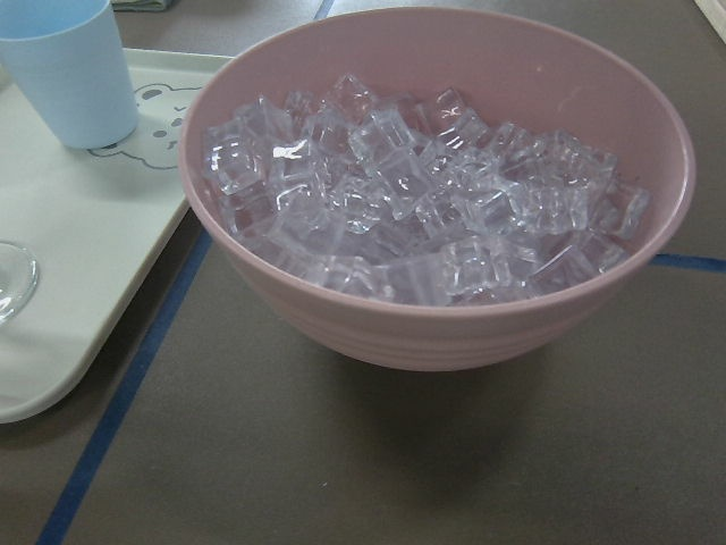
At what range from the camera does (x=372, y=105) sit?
0.279 meters

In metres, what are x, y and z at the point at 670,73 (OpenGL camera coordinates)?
(0.241, 0.159, -0.412)

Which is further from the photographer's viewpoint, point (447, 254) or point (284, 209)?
point (284, 209)

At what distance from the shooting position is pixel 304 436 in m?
0.230

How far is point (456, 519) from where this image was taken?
0.206m

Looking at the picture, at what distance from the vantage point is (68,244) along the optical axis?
307 mm

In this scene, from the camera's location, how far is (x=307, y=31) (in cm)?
27.1

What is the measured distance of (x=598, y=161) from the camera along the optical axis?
23.8 cm

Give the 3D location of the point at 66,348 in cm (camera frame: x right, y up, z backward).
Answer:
(-14.7, -3.6, -26.0)

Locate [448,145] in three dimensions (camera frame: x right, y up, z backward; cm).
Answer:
(4.3, 6.5, -26.4)

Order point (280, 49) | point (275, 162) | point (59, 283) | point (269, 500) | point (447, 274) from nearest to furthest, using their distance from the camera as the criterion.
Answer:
1. point (447, 274)
2. point (269, 500)
3. point (275, 162)
4. point (280, 49)
5. point (59, 283)

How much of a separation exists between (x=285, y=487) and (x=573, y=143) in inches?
8.04

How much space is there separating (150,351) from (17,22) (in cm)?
24.7

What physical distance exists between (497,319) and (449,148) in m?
0.133

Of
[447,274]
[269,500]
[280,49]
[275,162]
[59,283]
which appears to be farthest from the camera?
[59,283]

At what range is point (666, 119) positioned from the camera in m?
0.219

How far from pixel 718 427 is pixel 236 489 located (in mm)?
207

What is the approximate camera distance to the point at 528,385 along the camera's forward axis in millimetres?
242

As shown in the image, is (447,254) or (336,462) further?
(336,462)

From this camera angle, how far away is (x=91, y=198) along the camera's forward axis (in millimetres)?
333

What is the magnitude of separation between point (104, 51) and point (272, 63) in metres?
0.136

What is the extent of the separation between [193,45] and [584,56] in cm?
34.2

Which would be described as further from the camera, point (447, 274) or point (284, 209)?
point (284, 209)
